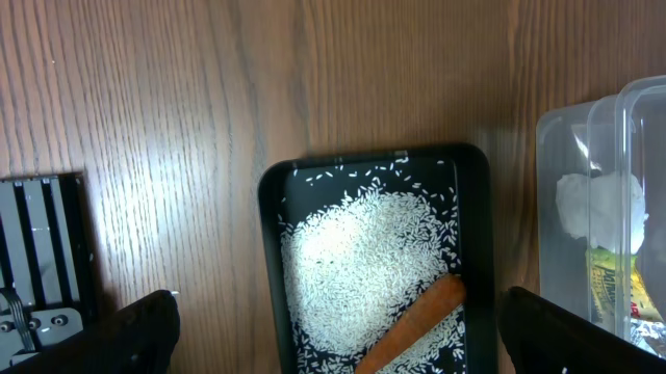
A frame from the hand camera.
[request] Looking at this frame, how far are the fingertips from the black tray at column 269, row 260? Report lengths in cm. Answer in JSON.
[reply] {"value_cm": 21.3}
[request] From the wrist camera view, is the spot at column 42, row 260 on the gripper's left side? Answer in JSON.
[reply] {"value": true}
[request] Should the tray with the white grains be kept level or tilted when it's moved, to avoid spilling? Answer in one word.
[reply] Level
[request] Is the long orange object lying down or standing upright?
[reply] Lying down
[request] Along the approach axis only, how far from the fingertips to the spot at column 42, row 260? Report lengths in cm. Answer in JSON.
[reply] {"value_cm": 13.9}
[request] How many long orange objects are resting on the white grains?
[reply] Just one
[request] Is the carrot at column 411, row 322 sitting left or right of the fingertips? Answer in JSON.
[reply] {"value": "right"}
